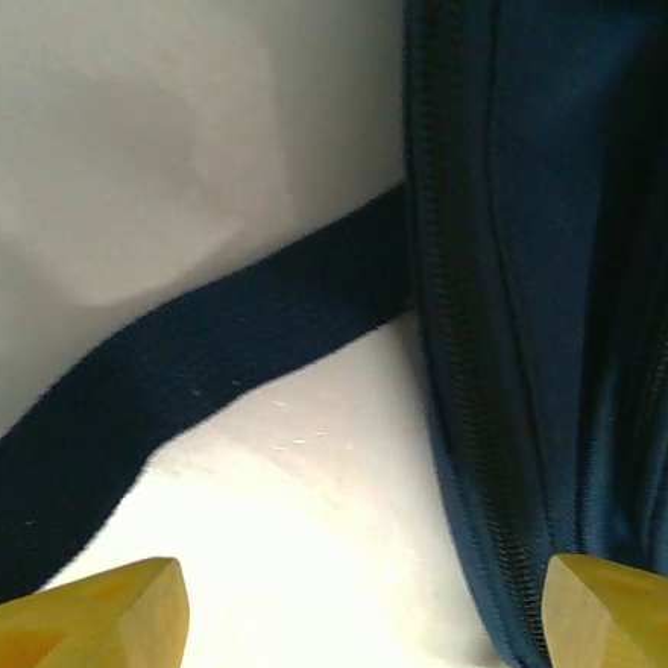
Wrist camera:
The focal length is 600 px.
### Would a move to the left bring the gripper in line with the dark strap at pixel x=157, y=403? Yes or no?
Yes

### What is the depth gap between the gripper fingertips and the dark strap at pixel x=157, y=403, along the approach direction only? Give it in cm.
2.7cm

